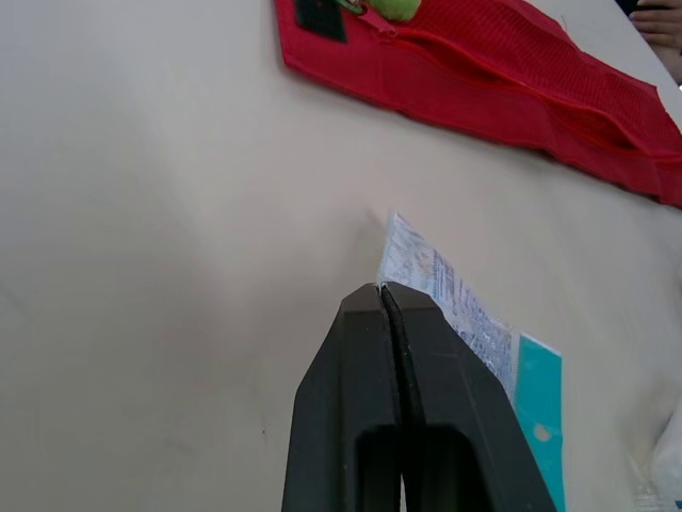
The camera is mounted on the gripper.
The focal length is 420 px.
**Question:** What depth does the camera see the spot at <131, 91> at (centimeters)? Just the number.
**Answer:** 12.8

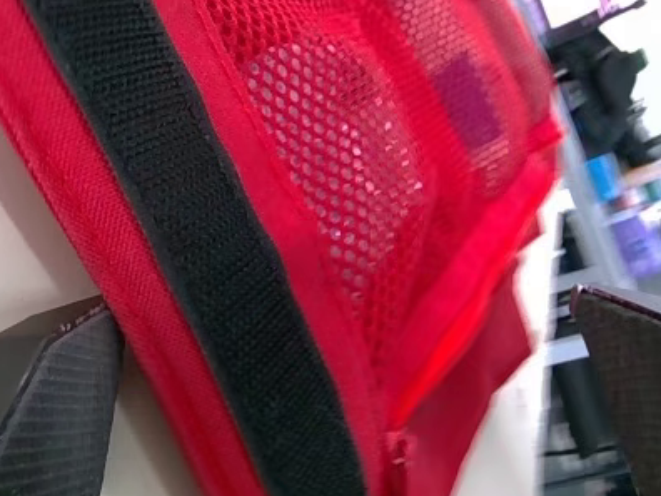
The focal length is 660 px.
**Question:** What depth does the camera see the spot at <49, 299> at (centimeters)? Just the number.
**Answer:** 9.4

